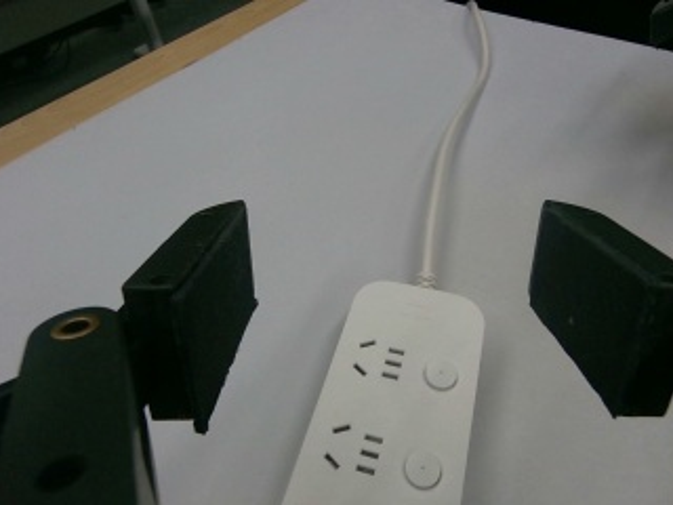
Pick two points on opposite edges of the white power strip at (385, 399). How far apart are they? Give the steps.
Real span: about 6.6 cm
Edge pixels: (323, 391), (471, 411)
Span in the image = sqrt((471 - 323)^2 + (411 - 391)^2) = 149 px
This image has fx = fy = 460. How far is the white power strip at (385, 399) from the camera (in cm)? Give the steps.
Depth = focal length * real span / span in the image = 460 * 6.6 / 149 = 20.4 cm
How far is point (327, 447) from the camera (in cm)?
19.3
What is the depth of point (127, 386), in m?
0.060
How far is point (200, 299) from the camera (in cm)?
8.1
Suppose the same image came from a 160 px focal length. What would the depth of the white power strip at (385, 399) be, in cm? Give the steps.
Depth = focal length * real span / span in the image = 160 * 6.6 / 149 = 7.1 cm
